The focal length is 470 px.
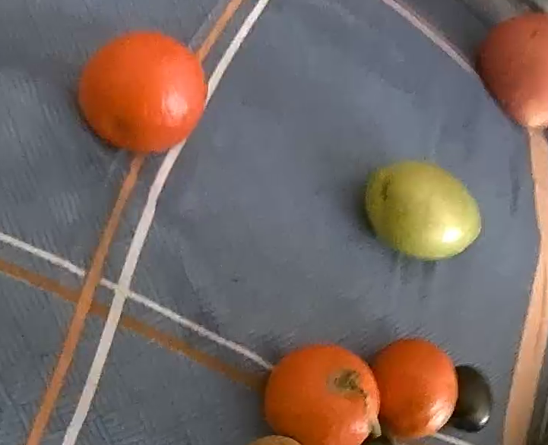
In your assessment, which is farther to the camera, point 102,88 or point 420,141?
point 420,141

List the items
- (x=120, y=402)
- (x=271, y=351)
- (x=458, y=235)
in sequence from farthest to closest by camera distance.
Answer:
(x=458, y=235) > (x=271, y=351) > (x=120, y=402)

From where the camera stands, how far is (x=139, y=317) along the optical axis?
13.2 cm

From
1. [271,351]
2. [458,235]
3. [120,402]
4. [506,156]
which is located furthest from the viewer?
[506,156]

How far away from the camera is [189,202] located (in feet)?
0.500

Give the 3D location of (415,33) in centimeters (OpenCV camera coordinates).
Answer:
(8.1, -11.6, 25.2)

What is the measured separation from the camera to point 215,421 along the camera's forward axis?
0.132 meters

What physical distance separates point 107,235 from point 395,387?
10.6 centimetres

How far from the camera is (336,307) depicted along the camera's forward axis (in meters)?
0.167

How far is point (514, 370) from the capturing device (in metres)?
0.208

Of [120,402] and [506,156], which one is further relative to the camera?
[506,156]

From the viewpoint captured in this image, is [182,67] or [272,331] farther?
[272,331]

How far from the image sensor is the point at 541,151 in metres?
0.291

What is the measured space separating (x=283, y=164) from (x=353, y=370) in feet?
0.267

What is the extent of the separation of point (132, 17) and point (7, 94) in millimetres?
58

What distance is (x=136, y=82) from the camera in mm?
125

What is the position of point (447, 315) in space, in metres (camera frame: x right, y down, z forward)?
(0.077, 0.038, 0.194)

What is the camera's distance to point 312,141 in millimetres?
186

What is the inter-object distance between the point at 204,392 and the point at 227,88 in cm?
11.2

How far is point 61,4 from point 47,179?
76mm

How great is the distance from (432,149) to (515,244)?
0.071m

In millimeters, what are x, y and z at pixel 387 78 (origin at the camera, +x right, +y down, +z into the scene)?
(54, -73, 220)

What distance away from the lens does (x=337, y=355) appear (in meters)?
0.135
